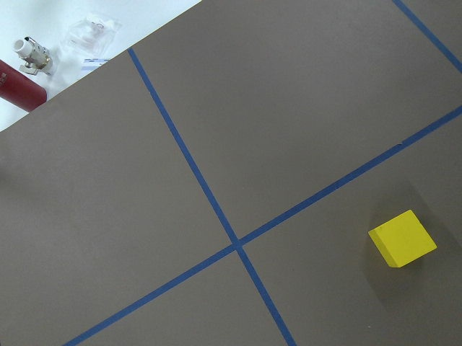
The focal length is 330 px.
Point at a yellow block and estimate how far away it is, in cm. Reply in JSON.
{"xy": [401, 239], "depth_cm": 39.3}
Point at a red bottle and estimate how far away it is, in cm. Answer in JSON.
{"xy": [18, 89], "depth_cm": 67.2}
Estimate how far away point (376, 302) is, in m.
0.428
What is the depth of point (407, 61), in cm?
49.3
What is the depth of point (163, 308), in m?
0.482
